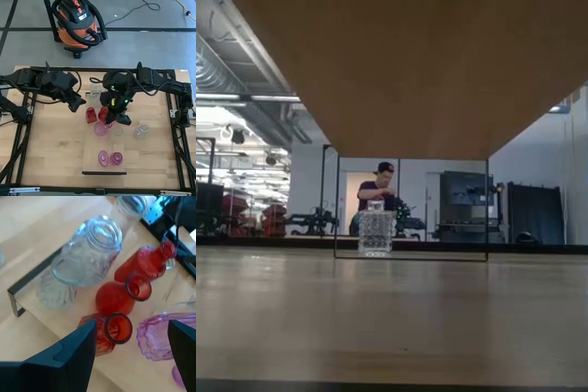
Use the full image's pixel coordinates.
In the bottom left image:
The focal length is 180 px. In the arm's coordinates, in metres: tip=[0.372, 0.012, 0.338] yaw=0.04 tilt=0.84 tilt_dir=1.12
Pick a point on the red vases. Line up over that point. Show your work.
Red vases: at (120, 297)
Spot straight below the gripper: (50, 353)
Gap right in the picture ~ 0.061 m
Gap up in the picture ~ 0.073 m
Picture right, in the arm's axes = (cos(yaw), sin(yaw)) = (cos(0.04), sin(0.04)) = (0.999, 0.040)
Picture up, in the arm's axes = (-sin(yaw), cos(yaw)) = (-0.040, 0.999)
Move = gap right * picture right + gap up * picture up = 0.061 * (0.999, 0.040) + 0.073 * (-0.040, 0.999) = (0.058, 0.075) m
New position = tip + move = (0.372, 0.012) + (0.058, 0.075) = (0.430, 0.087) m
Distance to move = sqrt(0.058**2 + 0.075**2) = 0.095 m
Lined up before moving (within 0.02 m)? 0.095 >= 0.02, so no
